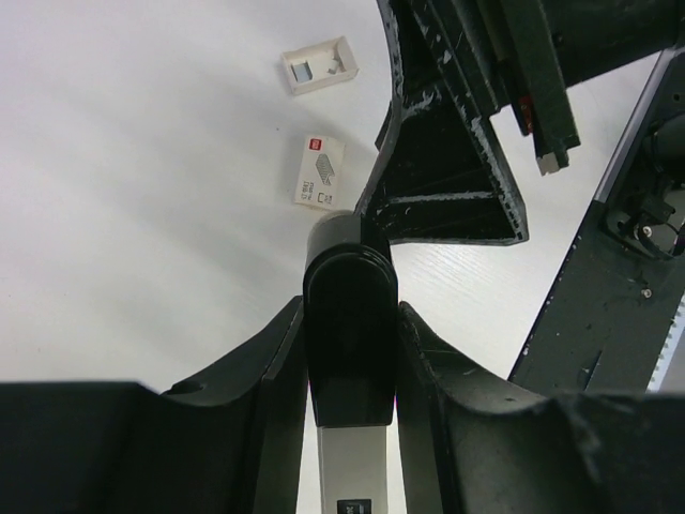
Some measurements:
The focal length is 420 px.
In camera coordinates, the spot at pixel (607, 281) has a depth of 14.2 in.
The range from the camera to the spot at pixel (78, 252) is 11.4 in.
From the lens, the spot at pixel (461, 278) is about 13.4 in away.
